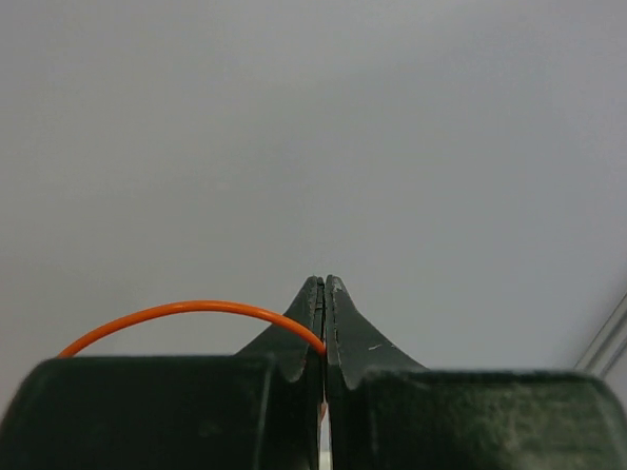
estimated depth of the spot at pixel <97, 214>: 22.9 cm
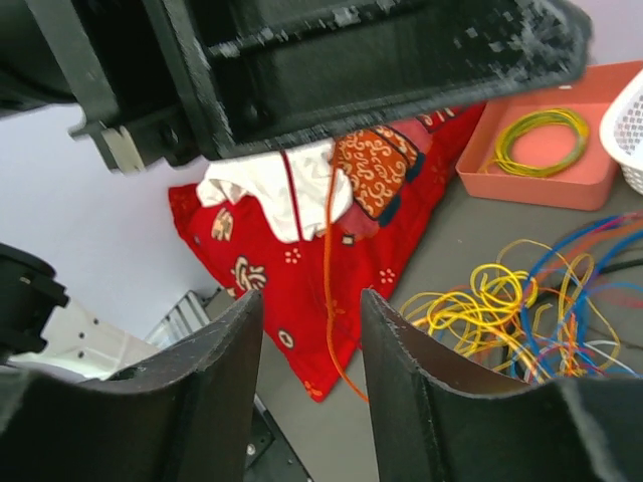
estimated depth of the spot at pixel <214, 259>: 67.9 cm
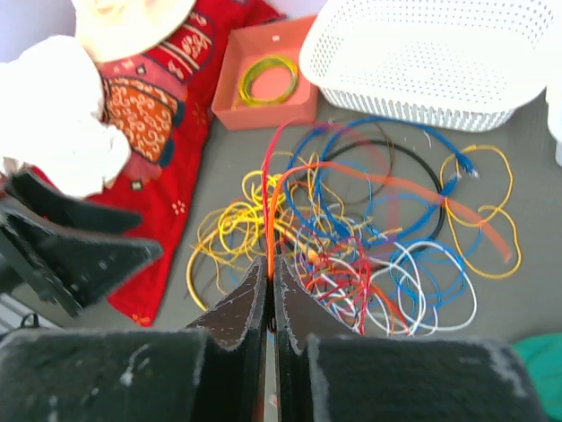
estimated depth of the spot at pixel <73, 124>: 53.2 cm
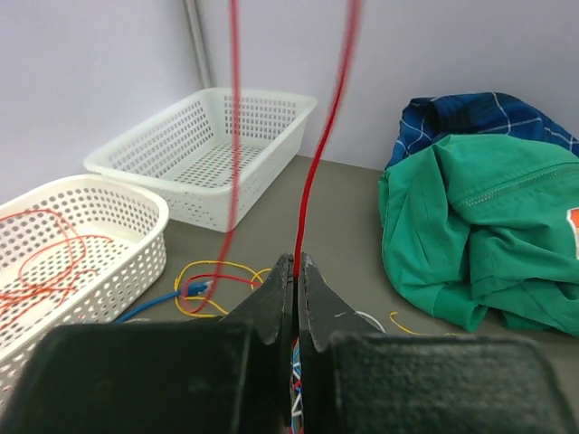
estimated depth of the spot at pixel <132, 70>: 60.6 cm
